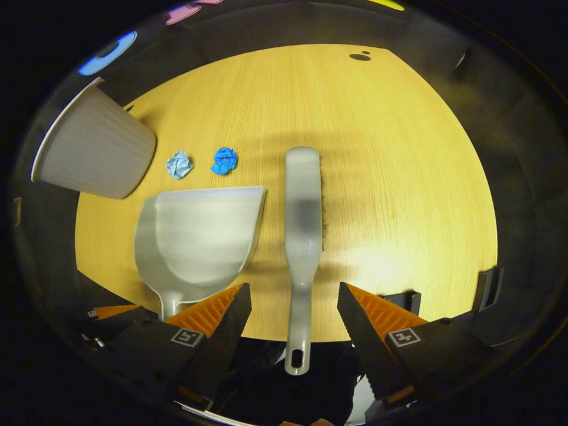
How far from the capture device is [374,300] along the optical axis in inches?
4.03

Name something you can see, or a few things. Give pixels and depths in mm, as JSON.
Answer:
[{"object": "counter", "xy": [397, 177], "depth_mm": 218}, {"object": "broom", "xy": [302, 236], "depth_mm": 178}]

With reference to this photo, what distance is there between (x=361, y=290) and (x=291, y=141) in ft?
0.745

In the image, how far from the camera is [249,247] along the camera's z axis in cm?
21.3

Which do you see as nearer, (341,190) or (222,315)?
(222,315)

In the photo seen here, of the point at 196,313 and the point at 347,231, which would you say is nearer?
the point at 196,313

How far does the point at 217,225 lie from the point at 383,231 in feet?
0.687

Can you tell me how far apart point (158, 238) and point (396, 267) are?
33.5 cm

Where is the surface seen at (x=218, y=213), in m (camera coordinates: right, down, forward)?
(-0.087, 0.001, 0.242)

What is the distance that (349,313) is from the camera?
109 millimetres

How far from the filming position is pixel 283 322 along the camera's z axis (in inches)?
8.06

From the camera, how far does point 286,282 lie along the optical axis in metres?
0.215

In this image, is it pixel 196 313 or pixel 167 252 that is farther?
pixel 167 252

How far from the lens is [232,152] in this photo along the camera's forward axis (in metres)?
0.243

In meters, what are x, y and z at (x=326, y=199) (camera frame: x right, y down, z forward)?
(0.052, -0.018, 0.227)

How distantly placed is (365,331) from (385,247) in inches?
5.85

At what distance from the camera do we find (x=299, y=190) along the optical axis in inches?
7.45

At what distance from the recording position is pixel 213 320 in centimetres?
8.7
